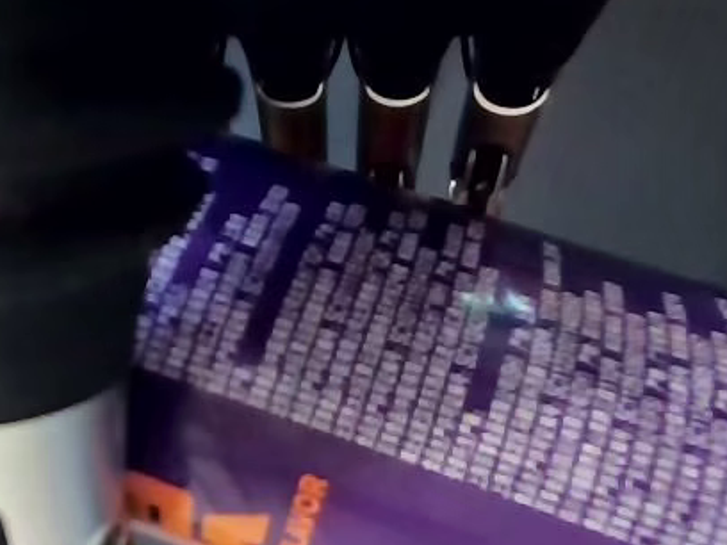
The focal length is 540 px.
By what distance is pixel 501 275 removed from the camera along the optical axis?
100 millimetres

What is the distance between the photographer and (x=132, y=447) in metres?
0.08

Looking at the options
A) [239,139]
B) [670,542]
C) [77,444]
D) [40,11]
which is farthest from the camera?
[239,139]

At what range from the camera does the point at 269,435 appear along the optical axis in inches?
3.25

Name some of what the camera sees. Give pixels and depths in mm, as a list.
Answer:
- purple chips can (547, 398): 90 mm

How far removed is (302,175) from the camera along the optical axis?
4.08 inches

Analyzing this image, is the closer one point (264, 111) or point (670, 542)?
point (670, 542)

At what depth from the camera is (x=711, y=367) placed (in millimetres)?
97

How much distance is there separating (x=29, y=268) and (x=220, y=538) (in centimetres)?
6.0

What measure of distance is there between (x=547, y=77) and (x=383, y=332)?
5.9cm

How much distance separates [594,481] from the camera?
0.09 m

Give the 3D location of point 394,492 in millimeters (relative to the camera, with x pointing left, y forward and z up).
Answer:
(-5, 83, -34)

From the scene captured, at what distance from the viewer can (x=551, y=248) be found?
0.353 ft

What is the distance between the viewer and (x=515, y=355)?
0.09 m

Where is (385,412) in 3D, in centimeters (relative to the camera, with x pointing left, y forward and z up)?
(-0.4, 8.5, -2.2)

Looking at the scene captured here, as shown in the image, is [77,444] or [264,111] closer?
[77,444]

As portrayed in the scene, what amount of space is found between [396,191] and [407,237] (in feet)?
0.04
